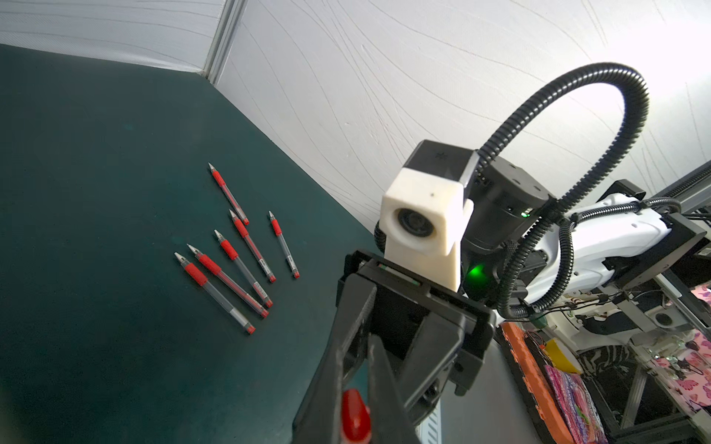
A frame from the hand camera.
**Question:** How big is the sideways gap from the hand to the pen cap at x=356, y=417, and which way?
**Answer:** right by 1 mm

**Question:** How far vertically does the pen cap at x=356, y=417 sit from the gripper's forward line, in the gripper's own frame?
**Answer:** down by 3 mm

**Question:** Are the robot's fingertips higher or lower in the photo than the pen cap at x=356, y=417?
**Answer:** higher

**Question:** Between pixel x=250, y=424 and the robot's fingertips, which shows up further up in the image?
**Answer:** the robot's fingertips

